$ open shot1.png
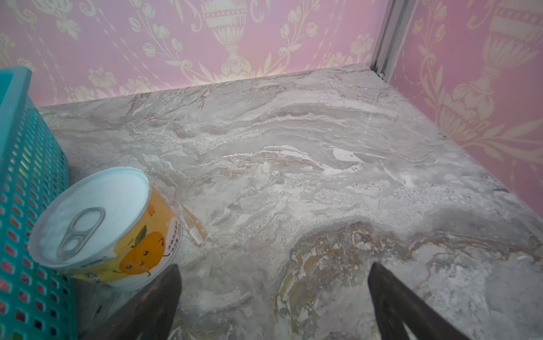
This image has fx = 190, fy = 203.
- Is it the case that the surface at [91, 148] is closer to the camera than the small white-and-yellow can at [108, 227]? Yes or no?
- no
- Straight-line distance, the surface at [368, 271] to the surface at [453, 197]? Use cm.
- 13.4 centimetres
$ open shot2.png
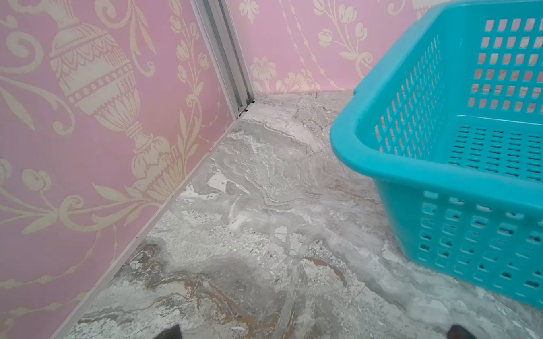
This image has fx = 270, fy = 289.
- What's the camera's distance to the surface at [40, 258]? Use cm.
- 27.2 centimetres
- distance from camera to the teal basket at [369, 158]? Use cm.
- 11.2 centimetres
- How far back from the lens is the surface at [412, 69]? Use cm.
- 19.7 centimetres
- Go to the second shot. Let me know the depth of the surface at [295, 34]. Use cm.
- 43.0 centimetres
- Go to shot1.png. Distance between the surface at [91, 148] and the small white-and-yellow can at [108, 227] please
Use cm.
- 27.6 centimetres
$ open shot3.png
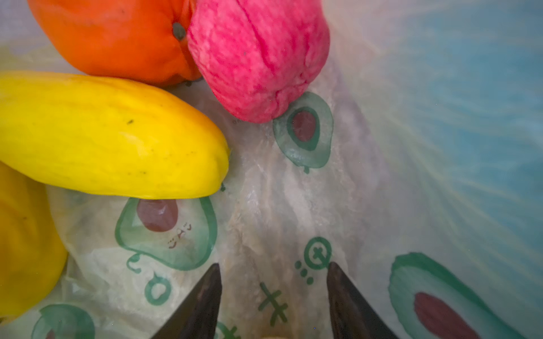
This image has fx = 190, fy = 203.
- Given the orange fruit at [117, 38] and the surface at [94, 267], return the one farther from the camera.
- the surface at [94, 267]
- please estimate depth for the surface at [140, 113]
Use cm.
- 8.2 centimetres
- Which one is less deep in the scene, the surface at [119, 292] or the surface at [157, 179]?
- the surface at [157, 179]
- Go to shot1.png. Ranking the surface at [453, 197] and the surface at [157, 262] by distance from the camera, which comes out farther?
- the surface at [453, 197]
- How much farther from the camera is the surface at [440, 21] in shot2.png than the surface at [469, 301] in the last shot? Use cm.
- 13.6 centimetres
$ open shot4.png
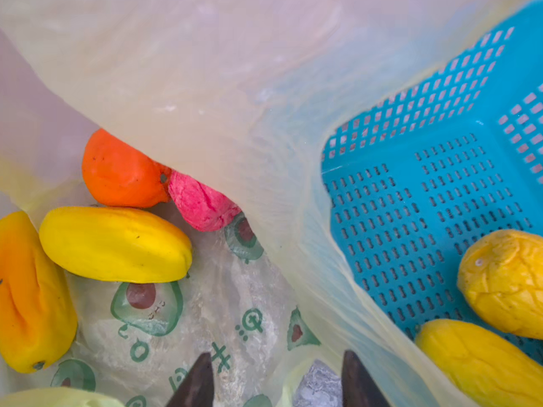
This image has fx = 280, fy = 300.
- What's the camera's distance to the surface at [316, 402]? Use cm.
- 22.0 centimetres
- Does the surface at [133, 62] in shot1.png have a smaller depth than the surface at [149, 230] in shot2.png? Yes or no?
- no
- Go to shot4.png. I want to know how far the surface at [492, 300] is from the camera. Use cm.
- 19.4 centimetres
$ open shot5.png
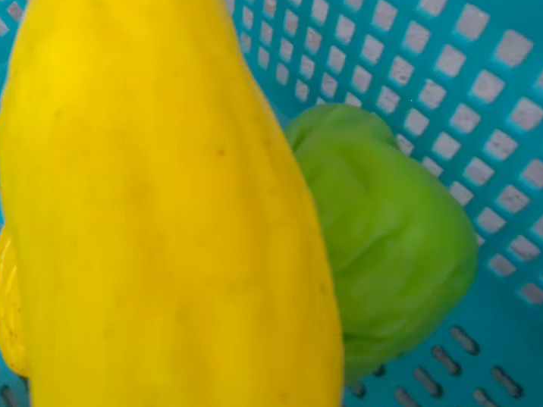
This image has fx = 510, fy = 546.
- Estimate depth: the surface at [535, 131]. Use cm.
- 14.0 centimetres
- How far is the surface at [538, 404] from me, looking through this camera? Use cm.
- 18.8 centimetres
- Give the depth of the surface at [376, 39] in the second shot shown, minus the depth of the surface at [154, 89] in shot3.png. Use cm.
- 29.2 centimetres
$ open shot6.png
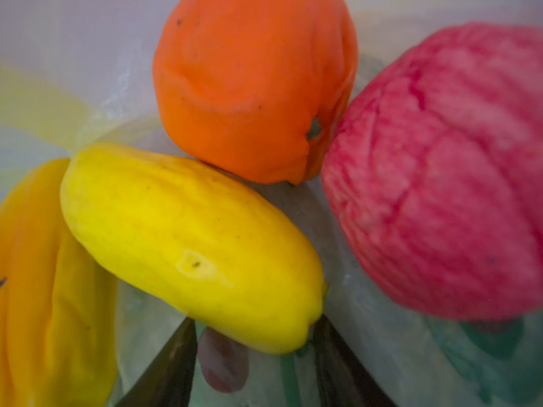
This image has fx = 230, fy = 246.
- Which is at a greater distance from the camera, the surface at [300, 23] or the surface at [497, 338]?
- the surface at [497, 338]
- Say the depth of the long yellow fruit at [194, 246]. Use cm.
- 7.0 centimetres
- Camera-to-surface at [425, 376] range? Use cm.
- 8.9 centimetres
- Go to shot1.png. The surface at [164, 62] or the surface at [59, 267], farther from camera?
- the surface at [164, 62]
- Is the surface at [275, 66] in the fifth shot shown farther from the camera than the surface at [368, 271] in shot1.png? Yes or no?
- yes
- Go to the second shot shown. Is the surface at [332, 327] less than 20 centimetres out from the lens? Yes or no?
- yes
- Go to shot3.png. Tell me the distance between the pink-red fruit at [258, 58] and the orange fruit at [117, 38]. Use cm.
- 6.7 centimetres
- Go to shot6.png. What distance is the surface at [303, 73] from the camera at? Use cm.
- 6.8 centimetres
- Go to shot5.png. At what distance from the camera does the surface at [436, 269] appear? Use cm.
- 14.0 centimetres
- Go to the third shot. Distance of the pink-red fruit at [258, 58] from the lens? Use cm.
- 7.5 centimetres
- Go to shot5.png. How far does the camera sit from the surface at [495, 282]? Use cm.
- 19.0 centimetres
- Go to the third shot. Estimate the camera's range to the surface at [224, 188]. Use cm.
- 12.1 centimetres
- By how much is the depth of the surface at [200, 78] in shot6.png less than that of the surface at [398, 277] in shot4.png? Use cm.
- 17.6 centimetres
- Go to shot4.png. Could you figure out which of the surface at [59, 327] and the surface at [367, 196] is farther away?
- the surface at [367, 196]
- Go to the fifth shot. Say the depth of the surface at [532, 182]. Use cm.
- 15.4 centimetres
